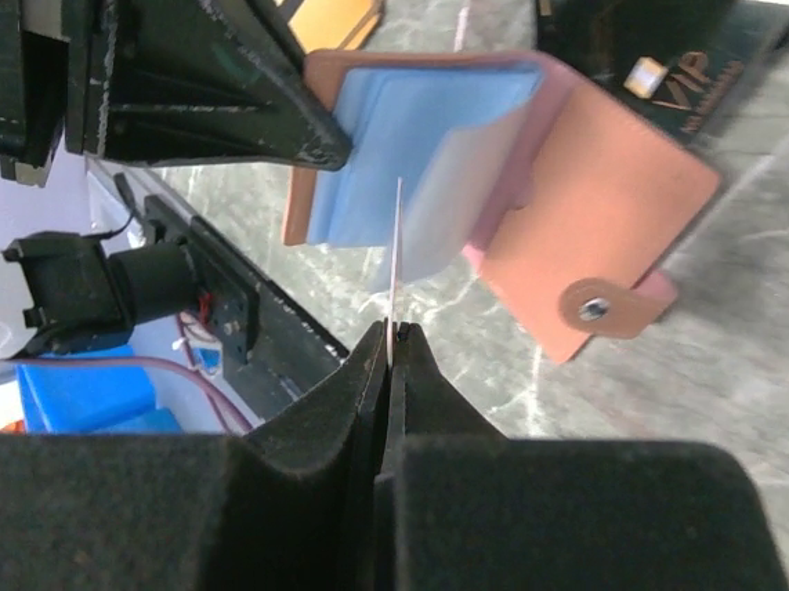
Q1. When packing items in order from the camera's right side to its left side, would the gripper be packed after the dark glossy card near <666, 3>?
Options: yes | no
A1. yes

Q2. Would it be wrong to say the gripper is to the left of the dark glossy card near <666, 3> in the wrist camera image?
Options: yes | no
A2. no

